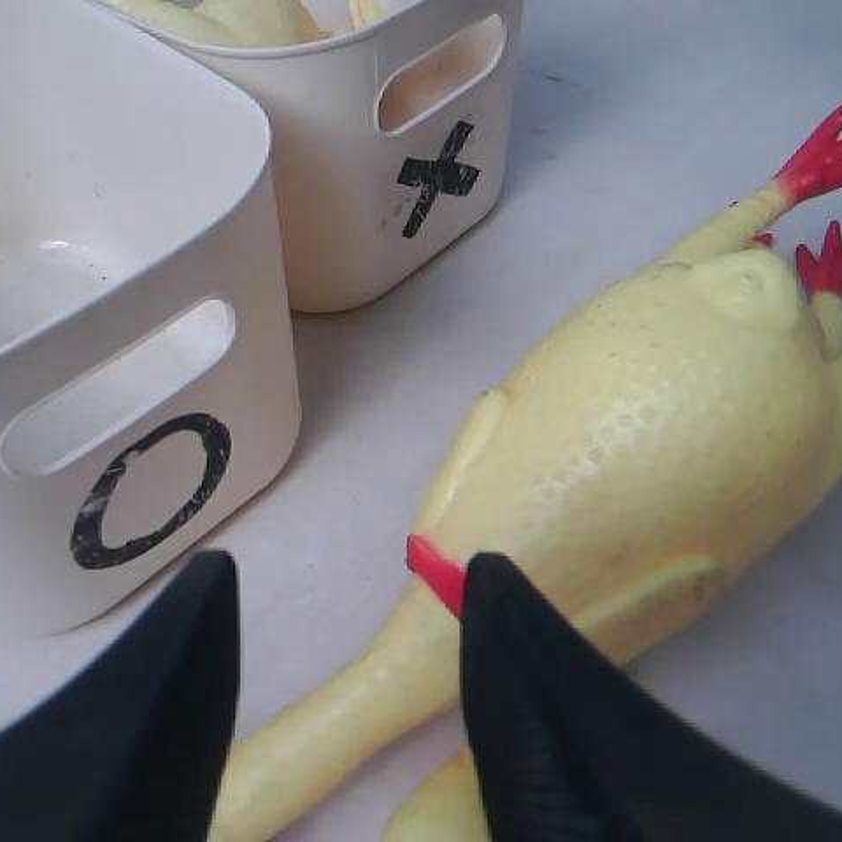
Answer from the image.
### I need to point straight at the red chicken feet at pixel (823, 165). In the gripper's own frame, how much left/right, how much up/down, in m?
right: 0.163, up: 0.037

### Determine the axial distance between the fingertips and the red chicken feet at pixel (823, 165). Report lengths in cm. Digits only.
20.5

